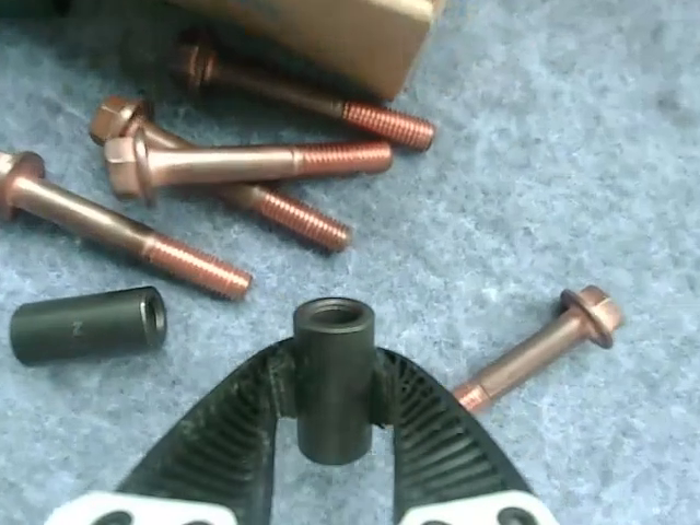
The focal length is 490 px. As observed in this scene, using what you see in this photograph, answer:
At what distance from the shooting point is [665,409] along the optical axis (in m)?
0.158

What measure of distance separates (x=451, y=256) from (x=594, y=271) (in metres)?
0.046

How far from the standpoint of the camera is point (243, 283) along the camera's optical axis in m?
0.139

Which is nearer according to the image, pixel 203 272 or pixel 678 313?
pixel 203 272

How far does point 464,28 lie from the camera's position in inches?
5.96

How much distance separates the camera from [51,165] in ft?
0.462

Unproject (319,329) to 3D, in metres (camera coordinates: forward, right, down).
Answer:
(0.108, -0.009, 0.015)

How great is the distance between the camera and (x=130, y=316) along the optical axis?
128 millimetres

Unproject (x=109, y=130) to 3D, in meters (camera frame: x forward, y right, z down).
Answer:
(0.128, -0.065, -0.034)

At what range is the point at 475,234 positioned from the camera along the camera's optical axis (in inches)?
5.98

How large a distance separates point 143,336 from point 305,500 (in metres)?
0.068

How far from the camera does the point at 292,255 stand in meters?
0.147

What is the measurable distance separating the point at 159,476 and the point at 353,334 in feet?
0.151

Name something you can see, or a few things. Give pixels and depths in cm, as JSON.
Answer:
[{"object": "lone bolt", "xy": [541, 346], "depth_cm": 14.4}]

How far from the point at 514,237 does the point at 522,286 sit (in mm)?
15

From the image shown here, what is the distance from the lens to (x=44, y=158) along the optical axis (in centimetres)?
14.1

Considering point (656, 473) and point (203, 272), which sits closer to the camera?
point (203, 272)
